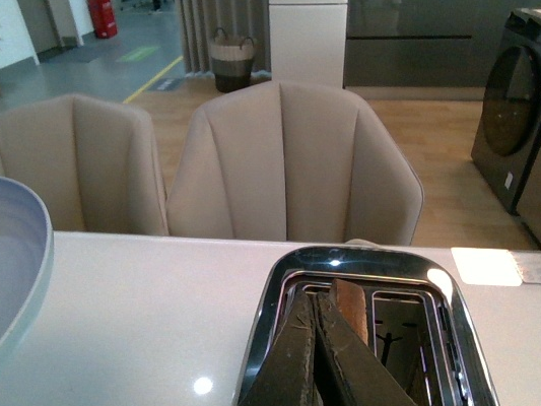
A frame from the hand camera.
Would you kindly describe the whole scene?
A dark gripper reaches over a shiny metallic appliance with slots on a glossy white table, with part of a pale rounded object at the left edge. Upholstered seating stands on the far side of the table. In the background there are a basket, a curtain, a dark front-loading machine with a round door, and a grey floor area with a yellow line.

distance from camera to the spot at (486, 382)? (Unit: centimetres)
23.8 centimetres

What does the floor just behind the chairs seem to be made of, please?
Wood or wood-look planks

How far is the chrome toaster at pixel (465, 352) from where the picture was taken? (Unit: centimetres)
25.6 centimetres

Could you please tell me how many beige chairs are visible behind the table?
There are two beige chairs visible behind the table.

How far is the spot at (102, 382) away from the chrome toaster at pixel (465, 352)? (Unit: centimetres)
40.6 centimetres

